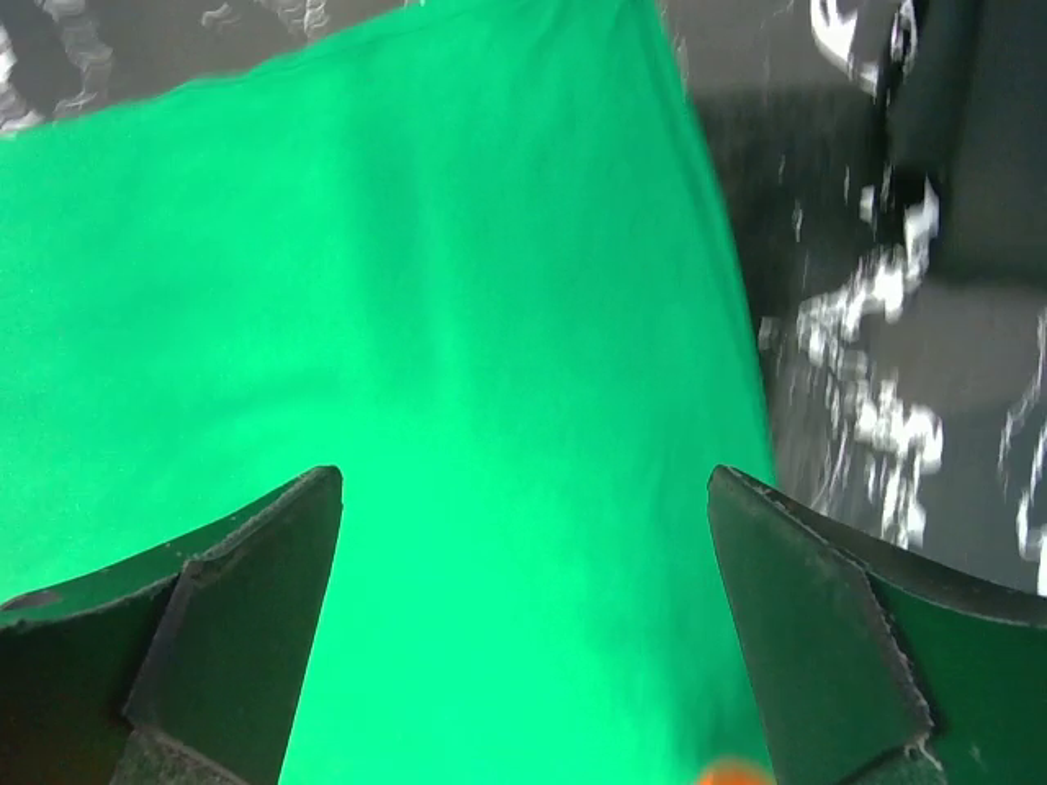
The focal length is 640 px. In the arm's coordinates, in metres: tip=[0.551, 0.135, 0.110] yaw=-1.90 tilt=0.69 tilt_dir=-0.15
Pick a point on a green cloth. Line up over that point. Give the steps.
Green cloth: at (419, 254)
Spot straight below the gripper: (564, 403)
Gap right in the picture ≈ -0.053 m
Gap up in the picture ≈ 0.055 m
Picture right, in the arm's axes = (cos(yaw), sin(yaw)) = (cos(-1.90), sin(-1.90)) = (-0.323, -0.946)
Picture up, in the arm's axes = (-sin(yaw), cos(yaw)) = (0.946, -0.323)
Move = gap right · picture right + gap up · picture up = -0.053 · (-0.323, -0.946) + 0.055 · (0.946, -0.323) = (0.069, 0.032) m
Target = tip + move = (0.551, 0.135) + (0.069, 0.032) = (0.620, 0.167) m
Length of the move = √(0.069² + 0.032²) = 0.076 m
Lined up before the move (within 0.02 m)? 0.076 ≥ 0.02, so no
